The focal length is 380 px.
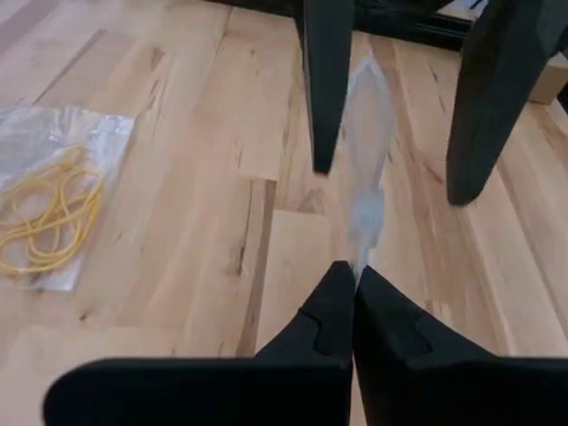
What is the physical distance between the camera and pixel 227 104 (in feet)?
1.269

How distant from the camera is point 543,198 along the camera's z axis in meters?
0.356

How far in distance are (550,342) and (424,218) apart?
0.129 m

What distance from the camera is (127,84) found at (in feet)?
1.267

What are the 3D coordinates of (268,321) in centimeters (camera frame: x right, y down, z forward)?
(-1.0, 6.9, 24.5)

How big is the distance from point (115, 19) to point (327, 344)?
0.514 m

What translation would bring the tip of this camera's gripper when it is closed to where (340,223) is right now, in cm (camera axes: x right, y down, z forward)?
(2.6, -1.2, 19.7)

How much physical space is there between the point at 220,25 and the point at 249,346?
410mm

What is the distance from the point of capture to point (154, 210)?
0.954ft

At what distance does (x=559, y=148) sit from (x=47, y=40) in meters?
0.572

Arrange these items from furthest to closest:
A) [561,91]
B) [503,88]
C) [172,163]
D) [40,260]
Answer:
[561,91] > [172,163] > [40,260] > [503,88]

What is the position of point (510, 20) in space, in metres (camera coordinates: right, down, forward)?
(0.050, -0.042, 0.080)

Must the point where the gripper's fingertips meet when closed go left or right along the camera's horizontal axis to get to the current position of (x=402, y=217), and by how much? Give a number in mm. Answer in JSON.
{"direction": "right", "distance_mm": 82}

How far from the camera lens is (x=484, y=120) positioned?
81 millimetres

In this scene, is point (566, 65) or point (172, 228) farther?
point (566, 65)

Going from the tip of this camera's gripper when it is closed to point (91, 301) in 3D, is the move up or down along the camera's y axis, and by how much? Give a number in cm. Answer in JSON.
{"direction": "down", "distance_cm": 3.3}

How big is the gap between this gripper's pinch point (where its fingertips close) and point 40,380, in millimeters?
190

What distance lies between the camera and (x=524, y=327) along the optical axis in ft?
0.859

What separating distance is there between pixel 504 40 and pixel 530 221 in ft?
1.029

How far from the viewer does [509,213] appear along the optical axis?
337mm

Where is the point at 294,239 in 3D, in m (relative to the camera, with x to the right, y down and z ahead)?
(0.008, 0.020, 0.289)

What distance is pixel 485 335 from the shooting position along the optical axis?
0.834 ft

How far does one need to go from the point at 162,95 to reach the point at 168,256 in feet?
0.616

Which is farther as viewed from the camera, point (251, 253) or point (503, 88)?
point (251, 253)

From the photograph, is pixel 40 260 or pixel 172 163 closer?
pixel 40 260

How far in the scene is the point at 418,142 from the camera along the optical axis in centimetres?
38.8

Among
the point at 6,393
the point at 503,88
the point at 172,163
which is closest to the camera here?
the point at 503,88
